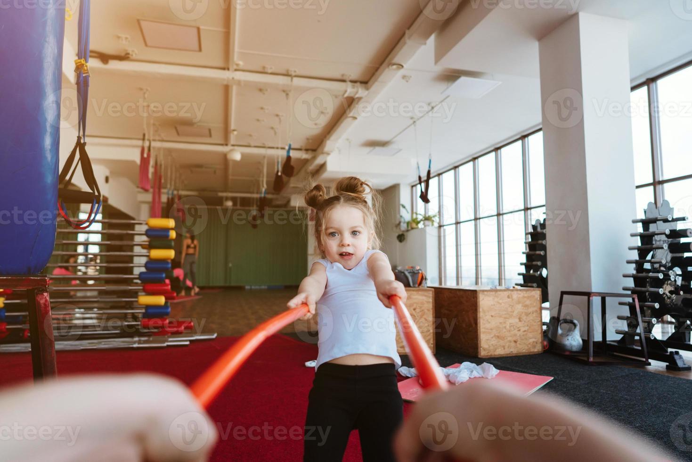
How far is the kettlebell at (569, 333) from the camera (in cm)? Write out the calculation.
Endpoints: (569, 318), (569, 351)
Physical size ≈ 31.5 cm
Size in the image = 351 - 318 = 33 px
Focal length ≈ 430 px
Distance = focal length × physical size / size in the image = 430 × 31.5 / 33 = 410.5 cm
